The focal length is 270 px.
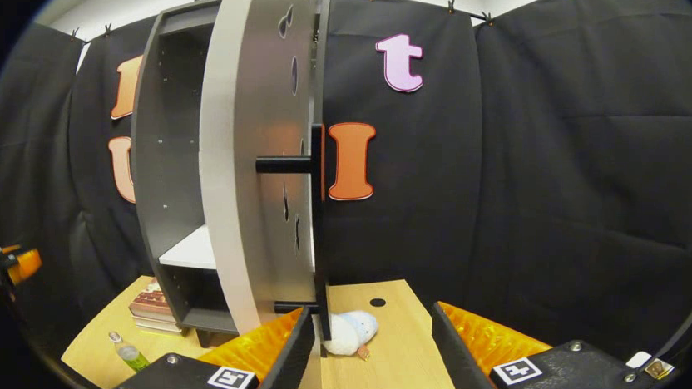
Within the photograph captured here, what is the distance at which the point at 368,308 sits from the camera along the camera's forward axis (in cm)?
34.5

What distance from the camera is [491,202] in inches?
15.56

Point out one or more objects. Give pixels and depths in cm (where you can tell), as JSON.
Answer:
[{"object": "books", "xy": [150, 308]}, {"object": "small white plush toy", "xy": [350, 332], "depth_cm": 24.6}, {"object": "bottle", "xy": [128, 353]}]

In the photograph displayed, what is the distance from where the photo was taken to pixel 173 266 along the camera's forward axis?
0.716 feet

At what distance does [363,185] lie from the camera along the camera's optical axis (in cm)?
40.3

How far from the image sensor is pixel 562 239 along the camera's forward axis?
10.30 inches

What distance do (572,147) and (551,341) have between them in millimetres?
315

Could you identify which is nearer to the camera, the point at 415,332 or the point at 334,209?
the point at 415,332

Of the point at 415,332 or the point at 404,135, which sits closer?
the point at 415,332

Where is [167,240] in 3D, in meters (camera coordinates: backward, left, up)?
(-0.216, 0.175, -0.052)

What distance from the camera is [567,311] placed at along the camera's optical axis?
0.233 m

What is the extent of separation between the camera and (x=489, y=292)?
15.33 inches

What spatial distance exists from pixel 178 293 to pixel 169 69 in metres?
0.251

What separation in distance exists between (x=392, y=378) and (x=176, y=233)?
0.887ft

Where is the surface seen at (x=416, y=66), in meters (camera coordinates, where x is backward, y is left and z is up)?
(-0.375, -0.111, 0.234)

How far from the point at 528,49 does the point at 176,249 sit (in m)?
0.549

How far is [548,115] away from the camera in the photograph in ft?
0.903
